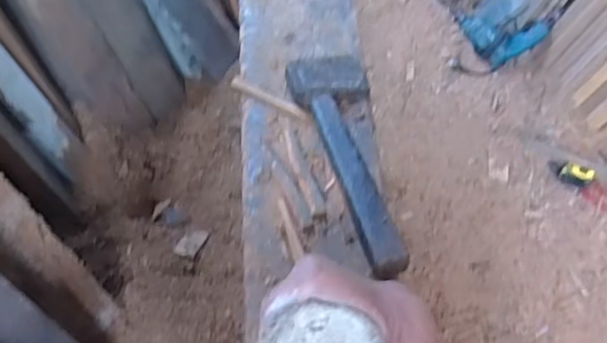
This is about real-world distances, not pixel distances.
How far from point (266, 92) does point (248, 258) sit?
0.812 feet

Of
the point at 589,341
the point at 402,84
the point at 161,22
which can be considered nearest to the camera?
the point at 589,341

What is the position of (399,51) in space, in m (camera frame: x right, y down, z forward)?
(0.266, -0.334, 1.612)

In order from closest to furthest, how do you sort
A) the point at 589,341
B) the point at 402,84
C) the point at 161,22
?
the point at 589,341, the point at 161,22, the point at 402,84

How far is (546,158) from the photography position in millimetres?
1474

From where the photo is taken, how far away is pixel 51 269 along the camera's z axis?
952 millimetres

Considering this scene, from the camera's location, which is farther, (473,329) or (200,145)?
(200,145)

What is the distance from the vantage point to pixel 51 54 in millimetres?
1136

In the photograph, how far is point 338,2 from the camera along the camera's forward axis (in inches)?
36.24

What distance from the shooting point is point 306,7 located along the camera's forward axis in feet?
3.006

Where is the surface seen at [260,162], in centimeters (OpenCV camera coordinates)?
(-5.7, -1.2, 76.0)

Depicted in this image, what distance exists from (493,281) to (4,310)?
3.213 feet

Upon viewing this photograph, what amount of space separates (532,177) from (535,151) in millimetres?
82

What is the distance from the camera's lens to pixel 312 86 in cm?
78.8

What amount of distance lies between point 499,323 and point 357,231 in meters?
0.715

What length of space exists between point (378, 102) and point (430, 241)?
1.320ft

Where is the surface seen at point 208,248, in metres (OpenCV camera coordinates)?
(-0.201, 0.164, 1.226)

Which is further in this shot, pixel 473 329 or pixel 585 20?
pixel 585 20

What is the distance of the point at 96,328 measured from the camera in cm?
104.0

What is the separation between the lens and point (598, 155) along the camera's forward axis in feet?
4.765

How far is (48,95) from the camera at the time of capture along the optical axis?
1.140m

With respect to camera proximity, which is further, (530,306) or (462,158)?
(462,158)

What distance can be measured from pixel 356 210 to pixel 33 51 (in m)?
0.770
